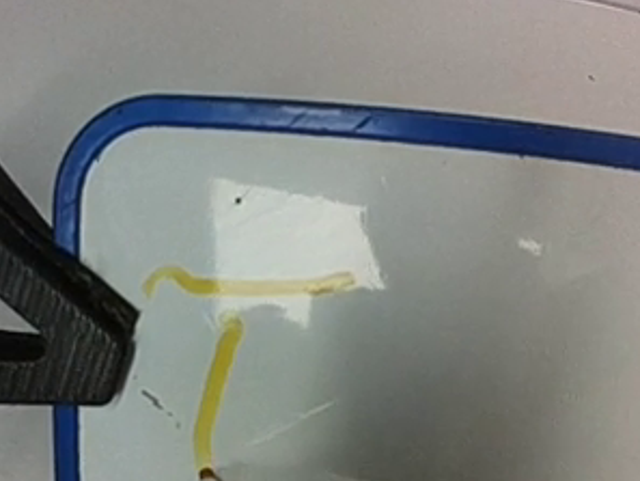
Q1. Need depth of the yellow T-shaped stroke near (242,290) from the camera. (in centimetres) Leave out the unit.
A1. 13.4

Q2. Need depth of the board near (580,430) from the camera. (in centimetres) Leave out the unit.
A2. 12.7

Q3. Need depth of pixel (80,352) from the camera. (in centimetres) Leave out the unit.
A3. 13.2

